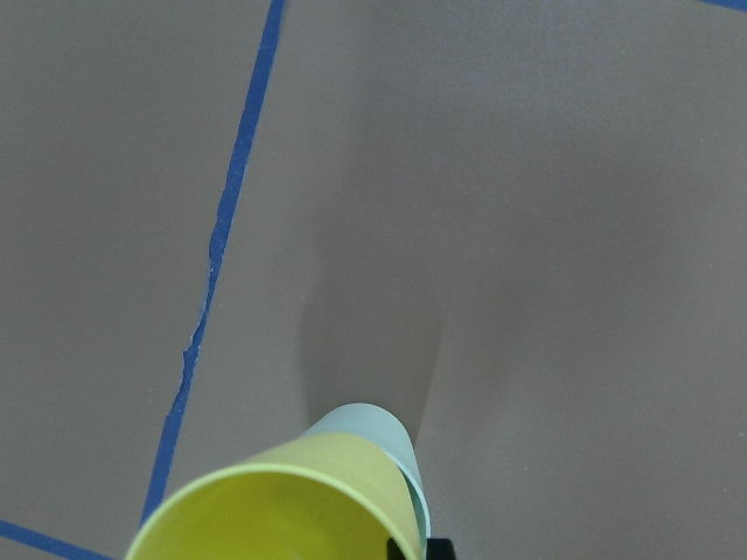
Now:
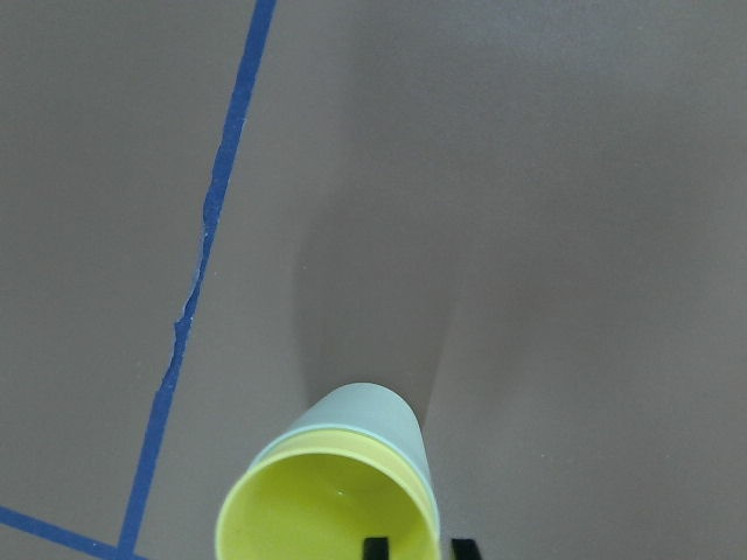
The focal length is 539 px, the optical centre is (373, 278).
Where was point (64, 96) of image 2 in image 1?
[83, 147]
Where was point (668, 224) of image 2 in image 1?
[631, 253]
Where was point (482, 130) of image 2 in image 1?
[460, 171]
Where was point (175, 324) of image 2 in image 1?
[184, 353]
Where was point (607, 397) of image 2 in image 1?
[583, 412]
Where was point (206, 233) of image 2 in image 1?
[211, 269]
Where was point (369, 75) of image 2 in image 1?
[357, 124]
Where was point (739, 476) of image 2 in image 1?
[708, 484]
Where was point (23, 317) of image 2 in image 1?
[44, 349]
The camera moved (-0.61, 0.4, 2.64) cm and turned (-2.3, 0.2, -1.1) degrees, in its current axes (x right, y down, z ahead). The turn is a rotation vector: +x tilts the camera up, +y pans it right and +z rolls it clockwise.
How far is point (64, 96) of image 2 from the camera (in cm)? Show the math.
In image 1: (83, 147)
Lens distortion: small
Without the rotation = (83, 147) rotated by (2.3, -0.2, 1.1) degrees = (80, 118)
Disparity in y = 118 - 96 = 22 px
Pixels from centre = 118 - 278 = -160 px
Depth = (focal length * move down - pixels from centre * move ahead) / disparity = (539 * 0.4 - (-160) * 2.64) / 22 = (215.6 - (-422.4)) / 22 = 638 / 22 = 29.0 cm
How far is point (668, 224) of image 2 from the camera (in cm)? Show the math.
In image 1: (631, 253)
Lens distortion: small
Without the rotation = (631, 253) rotated by (2.3, -0.2, 1.1) degrees = (630, 236)
Disparity in x = 630 - 668 = -38 px
Pixels from centre = 630 - 373 = 257 px
Depth = (focal length * move right - pixels from centre * move ahead) / disparity = (539 * (-0.61) - 257 * 2.64) / (-38) = (-328.79 - 678.48) / (-38) = -1007.27 / (-38) = 26.5 cm
